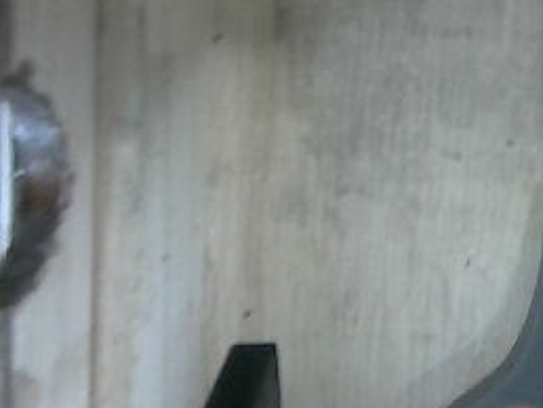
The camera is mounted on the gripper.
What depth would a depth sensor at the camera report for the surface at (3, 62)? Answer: 6.7 inches
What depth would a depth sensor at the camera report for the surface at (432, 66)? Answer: 8.2 inches
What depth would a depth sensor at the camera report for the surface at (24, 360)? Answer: 7.3 inches
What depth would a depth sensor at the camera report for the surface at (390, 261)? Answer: 8.7 inches
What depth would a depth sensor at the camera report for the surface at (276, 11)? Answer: 8.5 inches
